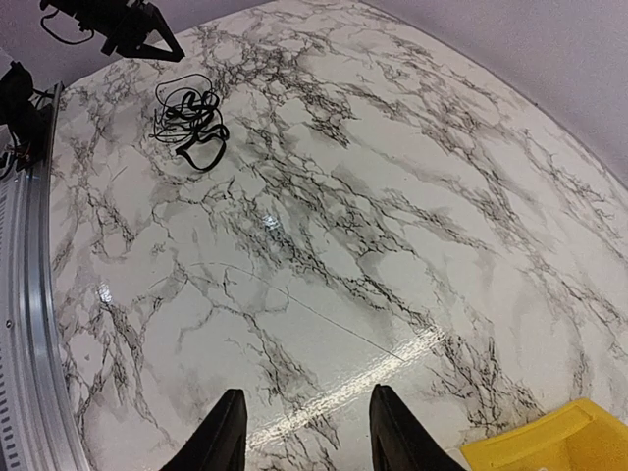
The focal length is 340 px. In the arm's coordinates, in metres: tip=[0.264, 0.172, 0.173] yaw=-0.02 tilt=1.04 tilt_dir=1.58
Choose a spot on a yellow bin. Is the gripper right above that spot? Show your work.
Yellow bin: at (549, 442)
Spot straight below the gripper: (319, 419)
Gap right in the image ≈ 0.164 m
Gap up in the image ≈ -0.044 m
Image right, in the arm's axes = (cos(yaw), sin(yaw)) = (cos(-0.02), sin(-0.02)) = (1.000, -0.020)
Image up, in the arm's axes = (-sin(yaw), cos(yaw)) = (0.020, 1.000)
Move = gap right * image right + gap up * image up = 0.164 * (1.000, -0.020) + (-0.044) * (0.020, 1.000) = (0.163, -0.047) m
Target = tip + move = (0.264, 0.172) + (0.163, -0.047) = (0.427, 0.125) m
Distance to move = sqrt(0.163^2 + (-0.047)^2) = 0.170 m
Lined up (within 0.02 m)? 0.170 >= 0.02, so no
